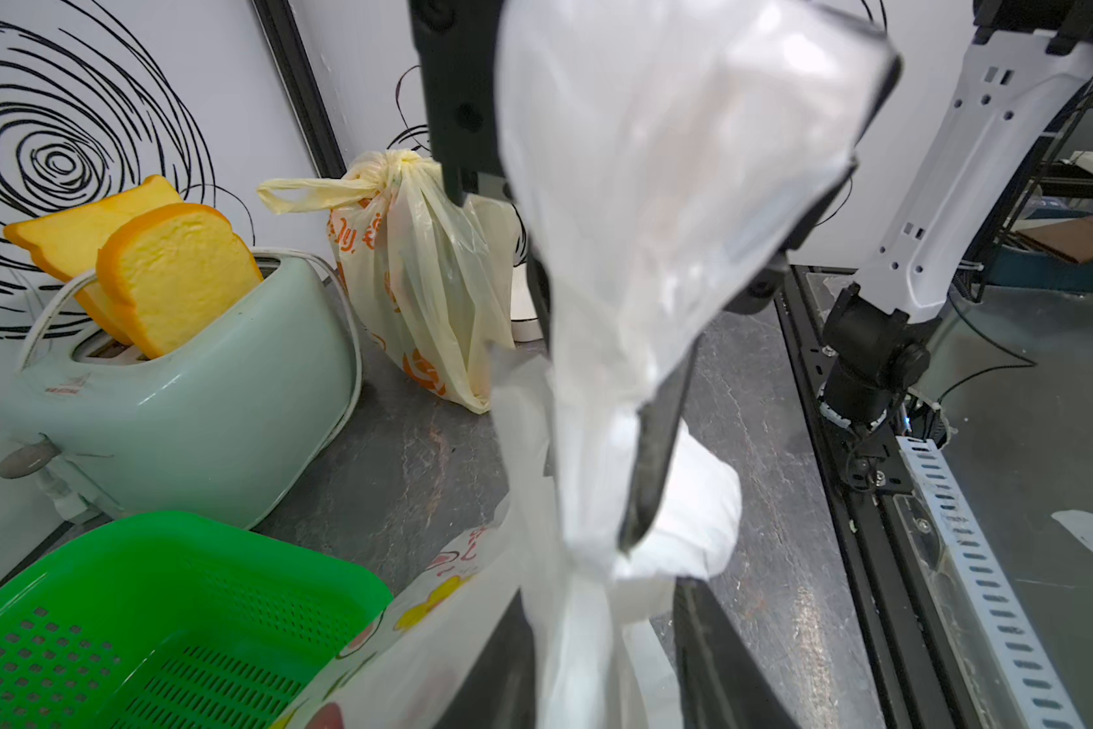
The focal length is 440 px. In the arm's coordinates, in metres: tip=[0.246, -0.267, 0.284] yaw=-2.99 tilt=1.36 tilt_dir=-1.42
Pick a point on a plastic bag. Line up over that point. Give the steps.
Plastic bag: at (426, 255)
Going straight down, the gripper lands: below the picture
Offset right in the picture ≈ -0.174 m
Offset up in the picture ≈ 0.325 m
Picture right, in the arm's axes = (cos(yaw), sin(yaw)) = (cos(-2.99), sin(-2.99)) = (-0.989, -0.151)
Picture up, in the arm's axes = (-sin(yaw), cos(yaw)) = (0.151, -0.989)
Move = offset right * picture right + offset up * picture up = -0.174 * (-0.989, -0.151) + 0.325 * (0.151, -0.989) = (0.221, -0.295) m
Goal = tip + move = (0.246, -0.267) + (0.221, -0.295) = (0.467, -0.562) m
Length of the move = sqrt(0.221^2 + (-0.295)^2) = 0.369 m
Lined up before the move (within 0.02 m)? 0.369 >= 0.02, so no
